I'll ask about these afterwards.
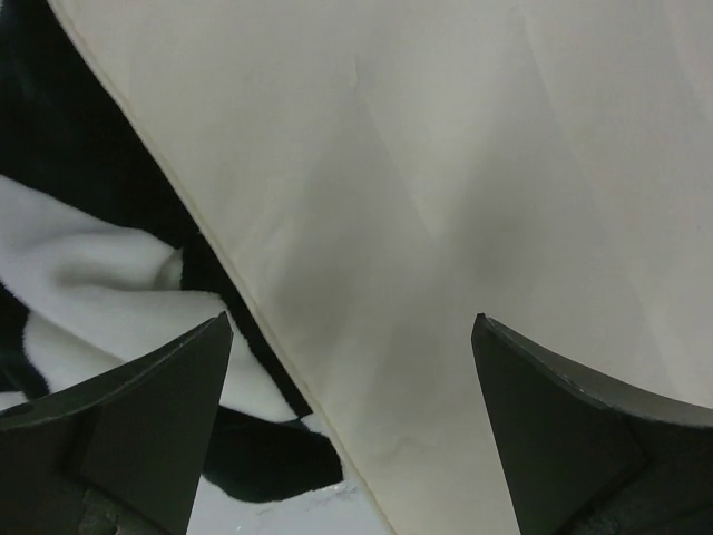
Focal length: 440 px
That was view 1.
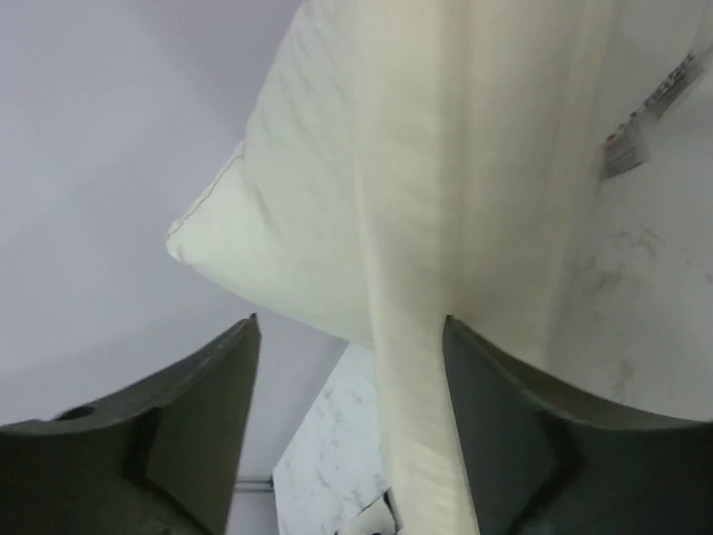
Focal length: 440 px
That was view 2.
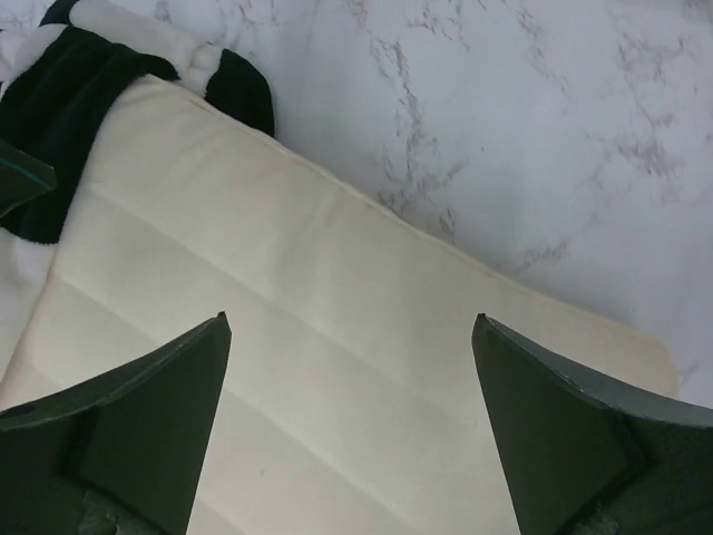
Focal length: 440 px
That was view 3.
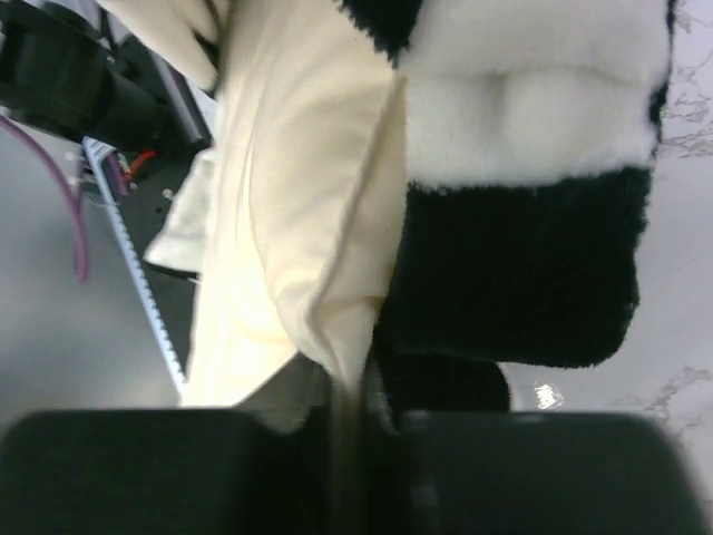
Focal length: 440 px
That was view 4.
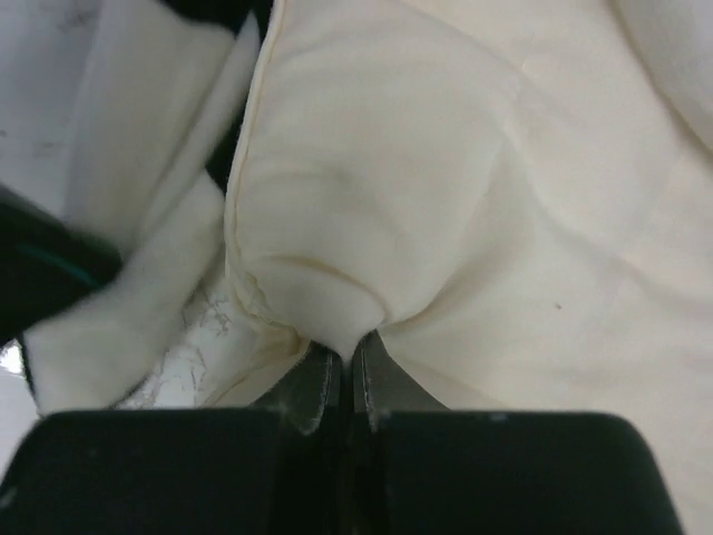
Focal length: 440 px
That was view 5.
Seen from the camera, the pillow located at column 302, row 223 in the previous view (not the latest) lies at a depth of eleven centimetres.
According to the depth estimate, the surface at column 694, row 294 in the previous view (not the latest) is twenty-six centimetres from the camera.
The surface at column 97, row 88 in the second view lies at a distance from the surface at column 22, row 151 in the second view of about thirteen centimetres.
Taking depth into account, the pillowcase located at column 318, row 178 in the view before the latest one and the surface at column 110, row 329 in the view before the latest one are forty-one centimetres apart.
